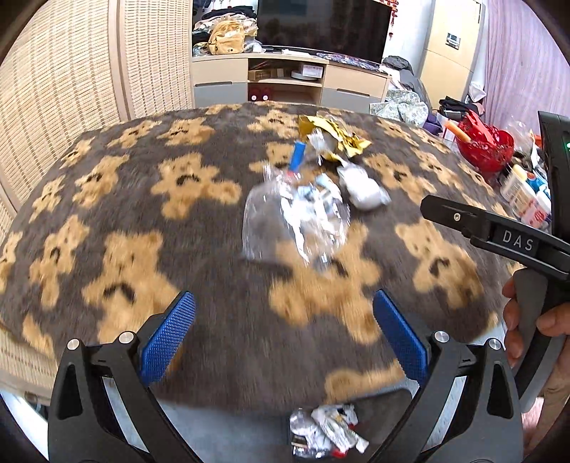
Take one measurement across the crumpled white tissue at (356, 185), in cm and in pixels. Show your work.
True size ≈ 6.3 cm
Edge pixels: (338, 166), (378, 207)
Apparent size = √((378 - 338)² + (207 - 166)²) = 57 px
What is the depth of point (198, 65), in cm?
104.7
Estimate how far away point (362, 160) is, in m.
0.32
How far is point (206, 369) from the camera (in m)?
0.12
